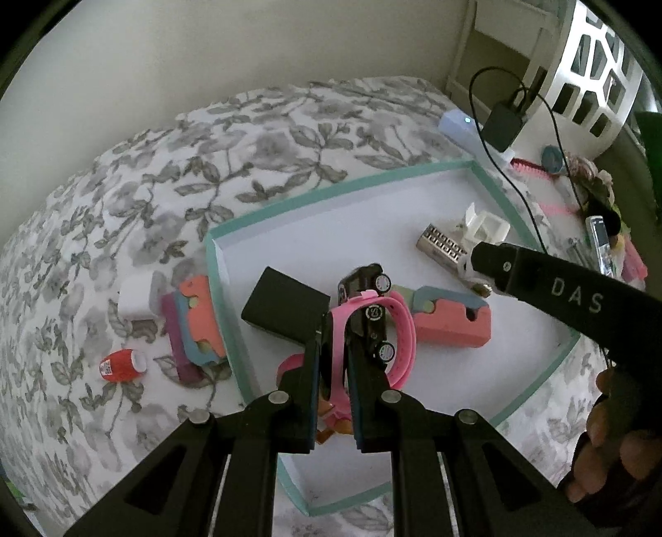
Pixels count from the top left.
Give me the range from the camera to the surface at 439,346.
18.2 cm
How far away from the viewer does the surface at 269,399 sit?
7.5 cm
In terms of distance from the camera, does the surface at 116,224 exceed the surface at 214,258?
yes
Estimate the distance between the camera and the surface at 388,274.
20.5 cm
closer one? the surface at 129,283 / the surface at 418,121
the surface at 129,283
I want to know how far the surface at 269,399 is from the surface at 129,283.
19.1 cm
